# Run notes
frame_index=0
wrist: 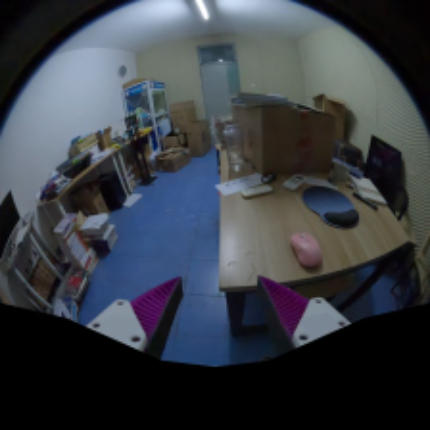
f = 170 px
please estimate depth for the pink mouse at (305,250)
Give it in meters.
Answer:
around 0.338 meters
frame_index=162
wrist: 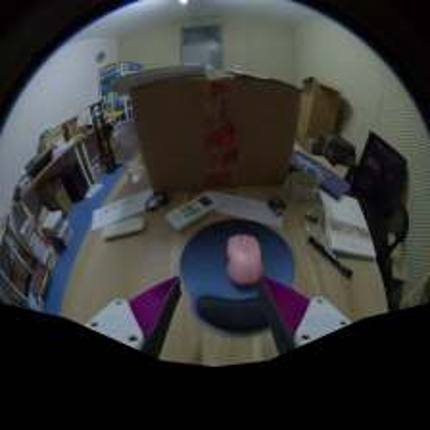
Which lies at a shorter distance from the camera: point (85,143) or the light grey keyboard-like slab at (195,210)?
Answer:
the light grey keyboard-like slab at (195,210)
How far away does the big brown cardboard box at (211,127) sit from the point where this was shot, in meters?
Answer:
around 0.355 meters
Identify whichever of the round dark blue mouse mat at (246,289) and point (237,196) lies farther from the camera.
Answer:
point (237,196)
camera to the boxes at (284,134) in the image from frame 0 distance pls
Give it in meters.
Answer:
around 0.593 meters
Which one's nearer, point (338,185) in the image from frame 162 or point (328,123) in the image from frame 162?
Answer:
point (338,185) in the image from frame 162
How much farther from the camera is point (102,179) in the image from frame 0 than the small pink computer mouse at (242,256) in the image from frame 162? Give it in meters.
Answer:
1.507 meters
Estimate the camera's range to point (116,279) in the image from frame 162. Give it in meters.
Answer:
around 0.286 meters
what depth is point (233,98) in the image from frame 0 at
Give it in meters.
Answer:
around 0.583 meters
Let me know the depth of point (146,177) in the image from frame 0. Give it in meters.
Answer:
around 2.515 meters
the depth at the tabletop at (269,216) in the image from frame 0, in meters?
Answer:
around 0.497 meters
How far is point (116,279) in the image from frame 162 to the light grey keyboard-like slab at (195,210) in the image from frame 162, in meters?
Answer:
around 0.245 meters
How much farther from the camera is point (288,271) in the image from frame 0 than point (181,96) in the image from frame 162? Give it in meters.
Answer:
0.047 meters
